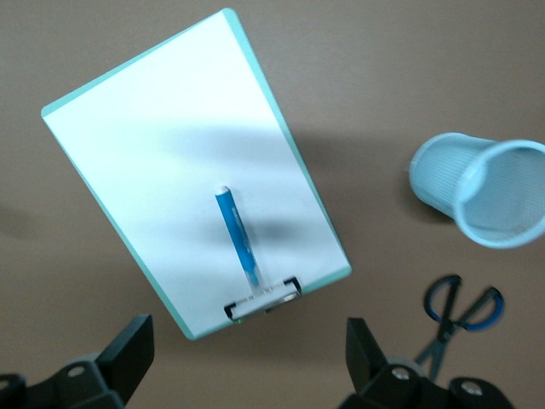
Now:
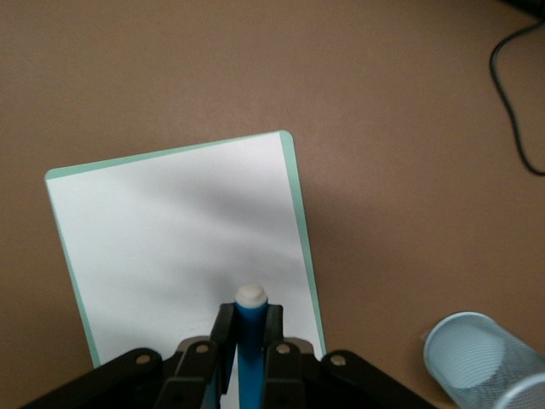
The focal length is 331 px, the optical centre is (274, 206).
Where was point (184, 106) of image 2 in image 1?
[131, 14]
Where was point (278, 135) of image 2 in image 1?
[222, 16]
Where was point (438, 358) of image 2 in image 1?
[420, 180]
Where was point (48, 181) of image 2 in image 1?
[45, 118]
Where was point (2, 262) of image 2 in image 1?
[37, 198]
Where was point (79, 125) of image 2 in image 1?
[50, 60]
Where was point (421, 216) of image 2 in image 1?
[376, 55]
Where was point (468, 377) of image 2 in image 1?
[440, 179]
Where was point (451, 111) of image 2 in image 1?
out of view
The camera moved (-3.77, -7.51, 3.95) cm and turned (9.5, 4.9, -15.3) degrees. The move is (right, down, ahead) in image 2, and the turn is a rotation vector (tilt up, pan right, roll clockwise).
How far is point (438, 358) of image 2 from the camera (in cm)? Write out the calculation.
In image 1: (420, 180)
Lens distortion: small
Corrected for the turn = (420, 180) rotated by (-9.5, -4.9, 15.3) degrees = (383, 269)
Disparity in y = 269 - 358 = -89 px
Pixels from centre = 269 - 206 = 63 px
Depth = (focal length * move down - pixels from centre * move ahead) / disparity = (331 * (-7.51) - 63 * 3.95) / (-89) = (-2485.81 - 248.85) / (-89) = -2734.66 / (-89) = 30.7 cm
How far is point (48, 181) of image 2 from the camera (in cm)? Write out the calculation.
In image 1: (45, 118)
Lens distortion: small
Corrected for the turn = (45, 118) rotated by (-9.5, -4.9, 15.3) degrees = (38, 109)
Disparity in y = 109 - 181 = -72 px
Pixels from centre = 109 - 206 = -97 px
Depth = (focal length * move down - pixels from centre * move ahead) / disparity = (331 * (-7.51) - (-97) * 3.95) / (-72) = (-2485.81 - (-383.15)) / (-72) = -2102.66 / (-72) = 29.2 cm
